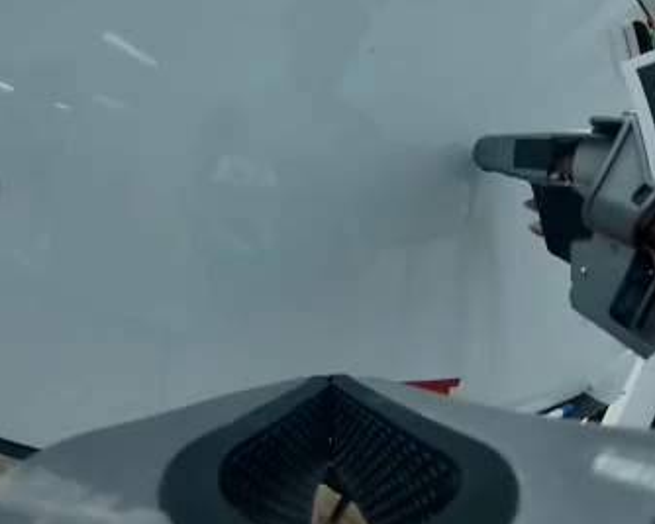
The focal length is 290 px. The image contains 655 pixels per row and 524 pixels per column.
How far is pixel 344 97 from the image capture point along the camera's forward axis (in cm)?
19.0

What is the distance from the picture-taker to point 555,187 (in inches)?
6.59

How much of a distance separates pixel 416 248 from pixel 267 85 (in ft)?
0.555

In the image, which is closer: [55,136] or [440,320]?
[55,136]

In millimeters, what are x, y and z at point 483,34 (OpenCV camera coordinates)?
(152, -212, 214)

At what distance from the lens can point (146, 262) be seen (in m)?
0.176

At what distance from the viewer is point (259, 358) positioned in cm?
21.8

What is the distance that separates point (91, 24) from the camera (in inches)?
4.84

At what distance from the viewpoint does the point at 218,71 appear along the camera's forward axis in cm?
16.0

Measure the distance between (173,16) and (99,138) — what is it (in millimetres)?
94

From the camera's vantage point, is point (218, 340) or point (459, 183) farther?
point (459, 183)

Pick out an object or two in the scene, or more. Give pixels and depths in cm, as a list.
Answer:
- whiteboard [212, 108]: 16.6 cm

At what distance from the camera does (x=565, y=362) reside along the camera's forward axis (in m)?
0.387

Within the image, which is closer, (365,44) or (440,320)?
(365,44)

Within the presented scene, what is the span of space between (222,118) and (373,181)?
0.116 m

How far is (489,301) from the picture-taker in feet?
0.935

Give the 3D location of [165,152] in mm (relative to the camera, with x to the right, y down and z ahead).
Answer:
(-102, -67, 163)

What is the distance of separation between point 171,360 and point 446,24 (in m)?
0.353
